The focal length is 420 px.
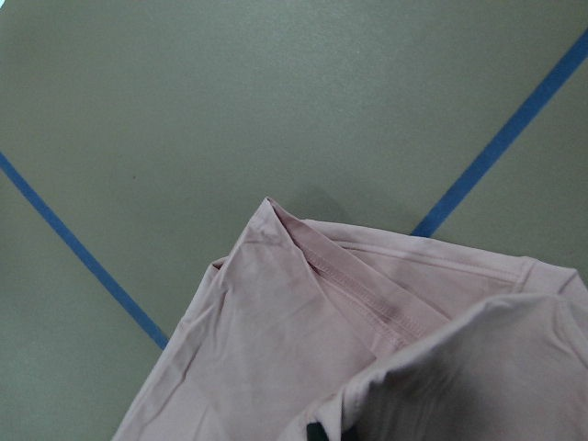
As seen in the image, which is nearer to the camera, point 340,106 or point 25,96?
point 340,106

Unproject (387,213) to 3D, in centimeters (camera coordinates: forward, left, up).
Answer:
(26.4, -5.7, 0.3)

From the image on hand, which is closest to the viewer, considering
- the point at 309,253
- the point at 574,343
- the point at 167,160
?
the point at 574,343

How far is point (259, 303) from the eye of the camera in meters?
0.27

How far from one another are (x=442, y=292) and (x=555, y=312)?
0.188ft

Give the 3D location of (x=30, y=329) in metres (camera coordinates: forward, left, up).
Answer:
(0.345, 0.215, -0.090)

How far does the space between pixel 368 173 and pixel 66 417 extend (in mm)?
295

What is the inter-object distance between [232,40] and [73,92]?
0.14 metres

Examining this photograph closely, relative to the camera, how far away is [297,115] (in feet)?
0.94

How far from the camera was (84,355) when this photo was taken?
0.33m

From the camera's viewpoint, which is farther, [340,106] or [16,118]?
[16,118]

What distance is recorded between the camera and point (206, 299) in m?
0.28

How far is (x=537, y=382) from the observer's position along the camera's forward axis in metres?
0.21

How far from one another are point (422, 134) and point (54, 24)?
0.32 meters

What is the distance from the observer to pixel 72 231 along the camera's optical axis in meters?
0.34

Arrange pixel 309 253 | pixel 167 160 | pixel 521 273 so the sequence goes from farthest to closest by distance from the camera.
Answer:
pixel 167 160, pixel 309 253, pixel 521 273

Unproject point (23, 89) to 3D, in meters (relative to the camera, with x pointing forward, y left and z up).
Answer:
(0.367, 0.236, 0.112)

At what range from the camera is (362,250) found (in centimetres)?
26.4

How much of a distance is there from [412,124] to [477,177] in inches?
1.97

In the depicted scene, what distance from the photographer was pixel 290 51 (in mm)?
291

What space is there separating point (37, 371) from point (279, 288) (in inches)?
8.76

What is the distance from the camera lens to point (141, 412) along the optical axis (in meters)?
0.29

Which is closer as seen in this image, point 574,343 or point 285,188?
point 574,343
